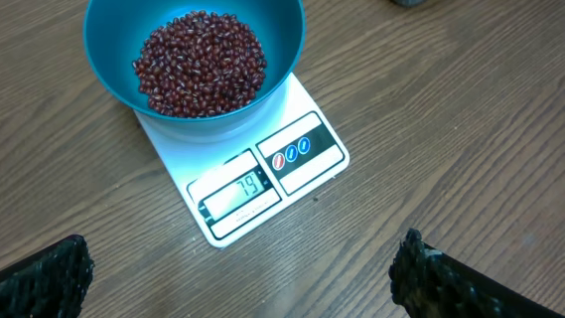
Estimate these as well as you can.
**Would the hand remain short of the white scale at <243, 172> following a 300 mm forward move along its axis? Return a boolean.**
false

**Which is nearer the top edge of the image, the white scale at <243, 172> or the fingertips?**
the white scale at <243, 172>

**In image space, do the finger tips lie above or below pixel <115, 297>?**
above

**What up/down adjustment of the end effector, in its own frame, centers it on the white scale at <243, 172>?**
83 mm down

